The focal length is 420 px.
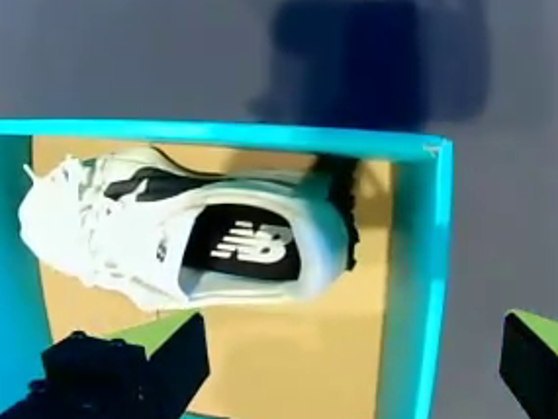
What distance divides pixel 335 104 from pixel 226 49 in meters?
0.106

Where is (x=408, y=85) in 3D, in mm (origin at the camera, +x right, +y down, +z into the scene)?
(105, -102, 318)

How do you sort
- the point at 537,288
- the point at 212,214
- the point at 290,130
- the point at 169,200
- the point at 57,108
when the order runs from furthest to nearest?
the point at 57,108 > the point at 537,288 > the point at 212,214 > the point at 169,200 > the point at 290,130

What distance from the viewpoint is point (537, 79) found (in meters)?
0.300

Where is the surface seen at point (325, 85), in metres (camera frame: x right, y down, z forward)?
(0.037, -0.102, 0.327)

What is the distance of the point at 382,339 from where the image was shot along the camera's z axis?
1.162 feet

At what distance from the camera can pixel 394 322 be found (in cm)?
30.5

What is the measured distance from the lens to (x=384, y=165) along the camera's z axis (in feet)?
1.072

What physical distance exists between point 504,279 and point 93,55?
0.439m

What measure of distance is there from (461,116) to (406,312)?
0.171 meters

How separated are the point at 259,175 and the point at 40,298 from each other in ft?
0.941

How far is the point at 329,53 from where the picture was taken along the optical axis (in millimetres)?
322

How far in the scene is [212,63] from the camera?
0.337m

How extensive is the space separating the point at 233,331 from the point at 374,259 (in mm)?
145

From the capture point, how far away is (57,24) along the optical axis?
351mm

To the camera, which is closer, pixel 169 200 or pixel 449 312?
pixel 169 200

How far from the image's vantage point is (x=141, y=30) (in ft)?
1.116

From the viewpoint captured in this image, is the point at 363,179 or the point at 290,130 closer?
the point at 290,130

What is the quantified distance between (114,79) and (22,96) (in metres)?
0.125

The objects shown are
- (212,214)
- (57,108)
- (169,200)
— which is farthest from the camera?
(57,108)

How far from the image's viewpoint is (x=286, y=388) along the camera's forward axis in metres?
0.374

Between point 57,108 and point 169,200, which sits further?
point 57,108

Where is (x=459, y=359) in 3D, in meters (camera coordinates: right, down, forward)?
(0.166, 0.150, 0.354)
